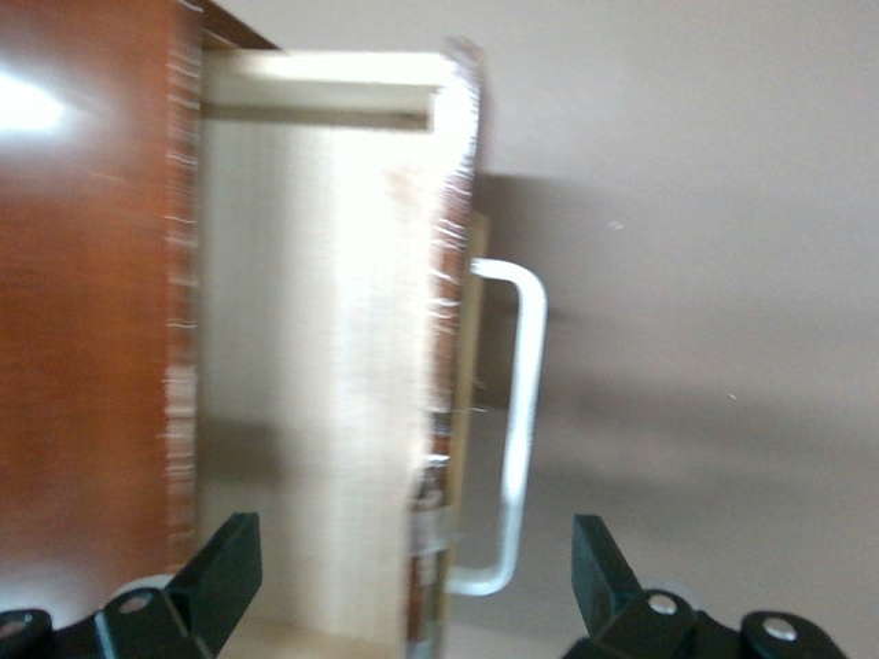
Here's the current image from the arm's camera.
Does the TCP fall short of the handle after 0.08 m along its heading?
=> yep
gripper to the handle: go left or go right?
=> My answer: right.
